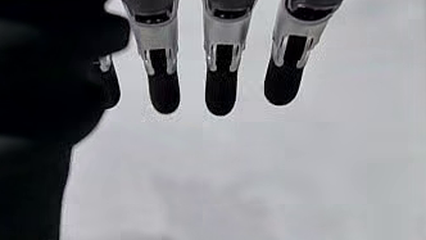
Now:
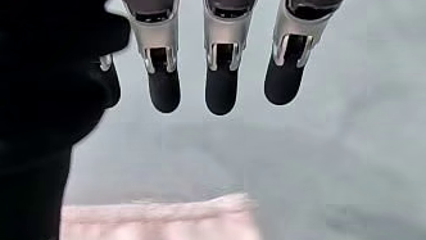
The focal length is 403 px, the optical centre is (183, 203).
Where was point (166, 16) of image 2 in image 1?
on the gripper
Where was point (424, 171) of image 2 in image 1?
[168, 161]
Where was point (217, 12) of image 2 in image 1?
on the gripper
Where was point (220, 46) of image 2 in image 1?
on the gripper
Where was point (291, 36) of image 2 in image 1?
on the gripper
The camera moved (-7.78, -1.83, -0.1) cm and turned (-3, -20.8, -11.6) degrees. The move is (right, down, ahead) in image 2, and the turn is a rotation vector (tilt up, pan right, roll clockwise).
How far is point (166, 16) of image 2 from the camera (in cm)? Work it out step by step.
Match in image 1: it moves with the camera, so can't triangulate
Estimated depth ~ 12.7 cm
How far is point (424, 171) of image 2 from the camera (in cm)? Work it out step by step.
Match in image 1: (168, 161)
Lens distortion: small
With the camera's turn undone = (168, 161) rotated by (3, 20.8, 11.6) degrees = (331, 150)
Parallax in x = 331 - 424 = -93 px
Pixels from centre = 331 - 183 = 148 px
Depth = (focal length * move right - pixels from centre * move ahead) / parallax = (403 * (-7.78) - 148 * (-0.1)) / (-93) = (-3135.34 - (-14.8)) / (-93) = -3120.54 / (-93) = 33.6 cm
